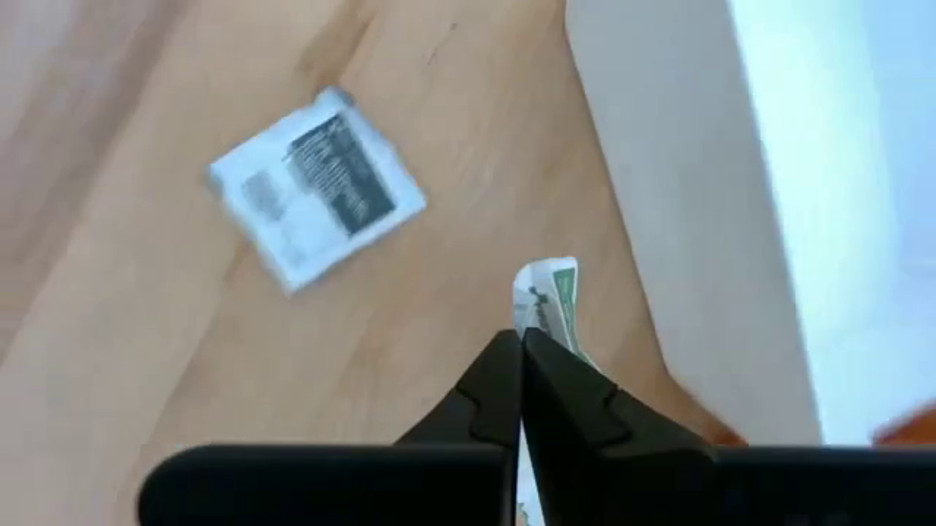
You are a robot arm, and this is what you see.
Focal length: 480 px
> check: width of the small packet at (316, 187) < 10 cm?
Yes
> depth of the small packet at (316, 187)
Measure in centimetres. Tell me briefly.
The camera is 15.6 cm from the small packet at (316, 187).
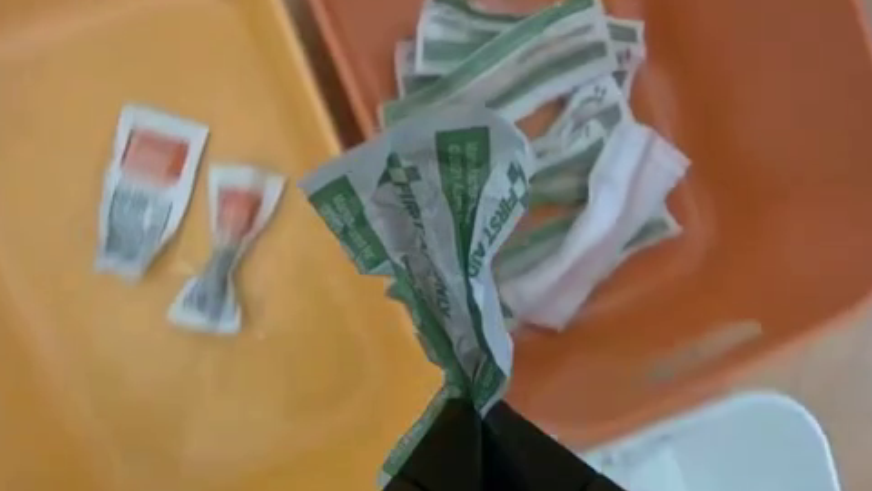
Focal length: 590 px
> check: width of the white packet at (160, 140) < 1 cm?
No
> depth of the yellow bin at (62, 431)
Measure in centimetres. Tell me briefly.
The camera is 21.0 cm from the yellow bin at (62, 431).
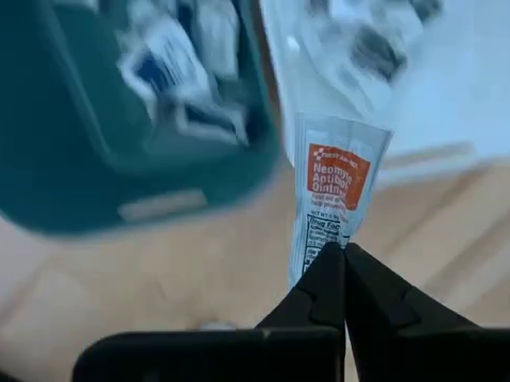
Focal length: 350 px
> check: width of the orange-red label at (338, 169) < 0.7 cm?
No
> depth of the orange-red label at (338, 169)
Measure in centimetres. Tell me briefly.
The camera is 10.6 cm from the orange-red label at (338, 169).
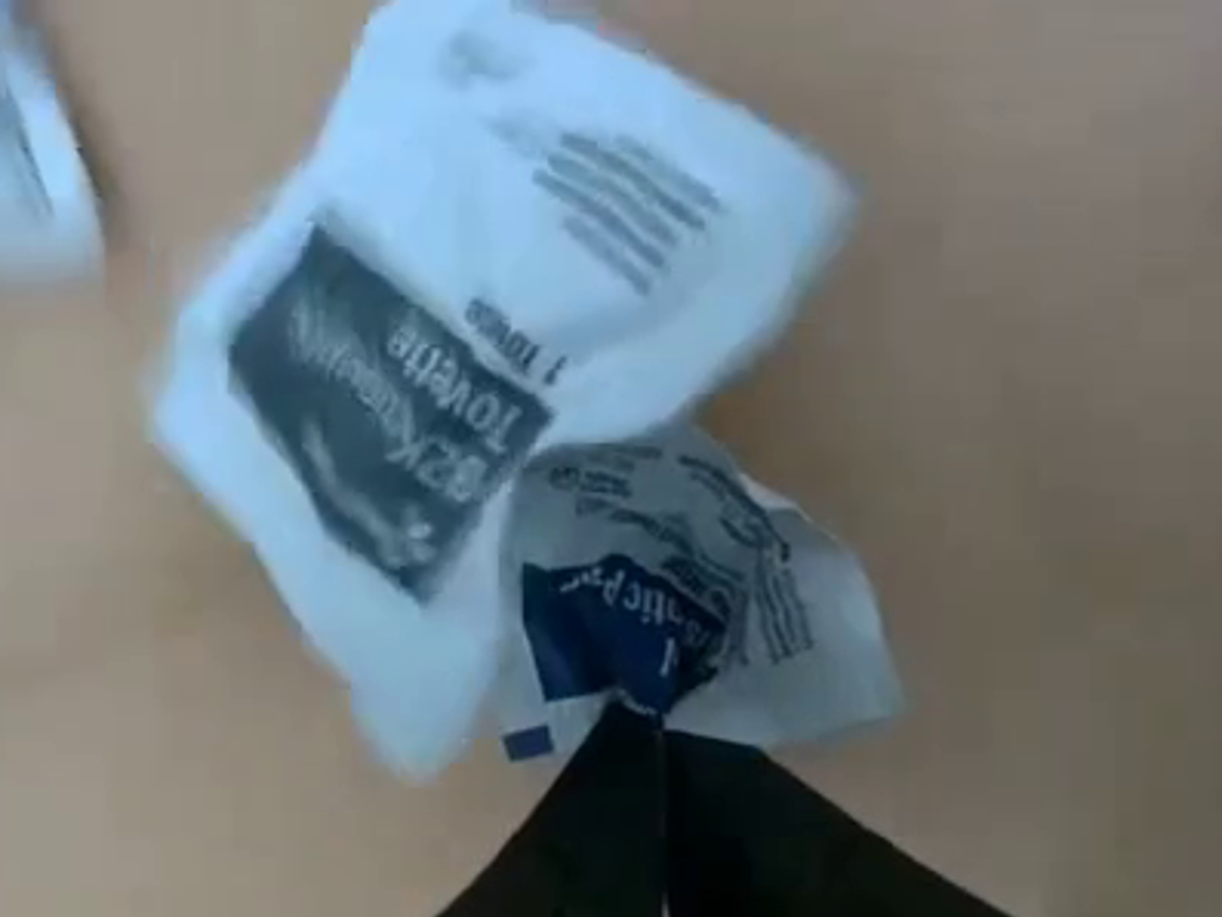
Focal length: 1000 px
> depth of the dark grey label at (401, 426)
Measure in centimetres. Tell me briefly.
The camera is 8.9 cm from the dark grey label at (401, 426).
